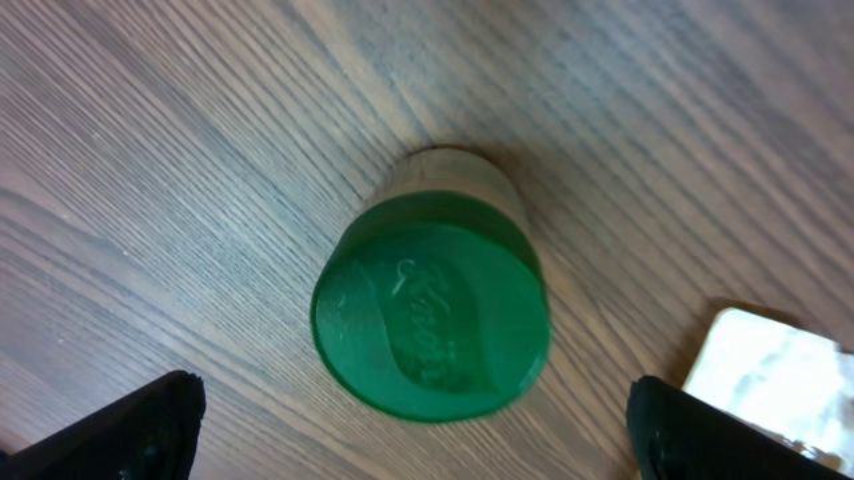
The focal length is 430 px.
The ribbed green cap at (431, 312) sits 112 mm from the camera.
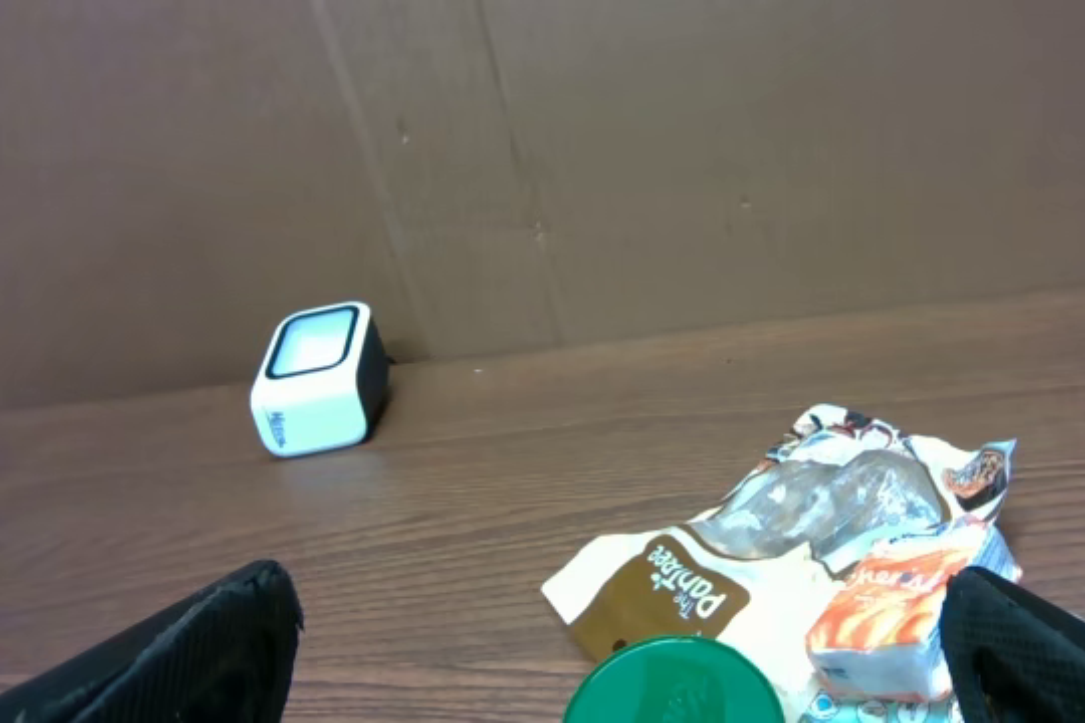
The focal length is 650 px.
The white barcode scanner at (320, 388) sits 524 mm from the camera.
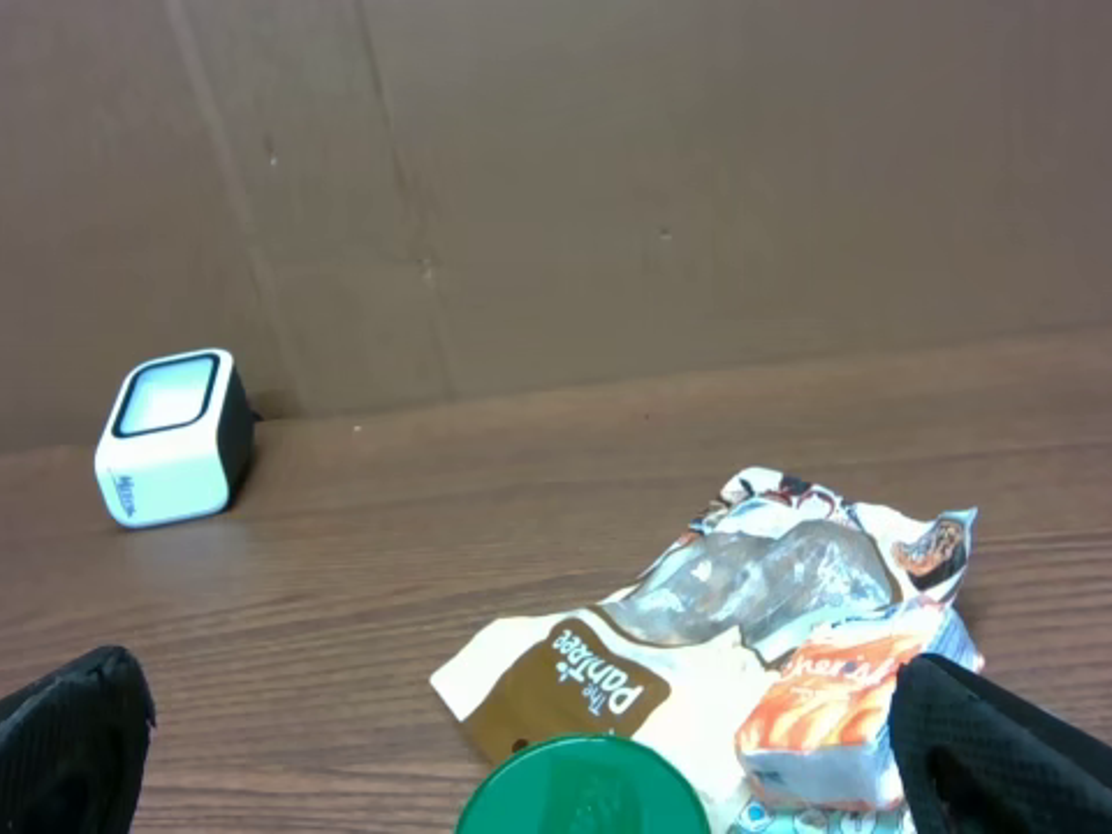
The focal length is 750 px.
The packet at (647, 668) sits 293 mm from the camera.
